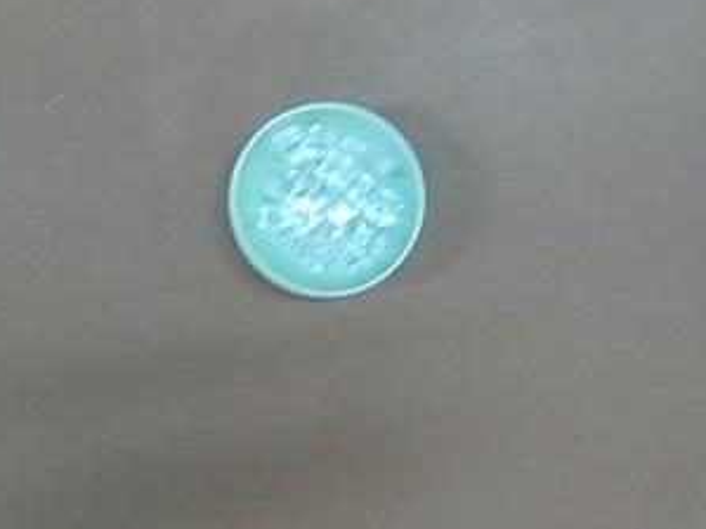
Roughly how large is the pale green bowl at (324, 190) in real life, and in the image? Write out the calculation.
Physical size ≈ 13.7 cm
Edges: (327, 102), (327, 296)
Size in the image = 296 − 102 = 194 px
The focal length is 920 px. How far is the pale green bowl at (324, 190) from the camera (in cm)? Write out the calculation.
Depth = focal length × physical size / size in the image = 920 × 13.7 / 194 = 65.0 cm
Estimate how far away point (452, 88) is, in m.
0.683
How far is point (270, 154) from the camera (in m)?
0.652
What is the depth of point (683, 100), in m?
0.690
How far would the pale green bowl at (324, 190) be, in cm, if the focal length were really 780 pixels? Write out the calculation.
Depth = focal length × physical size / size in the image = 780 × 13.7 / 194 = 55.1 cm
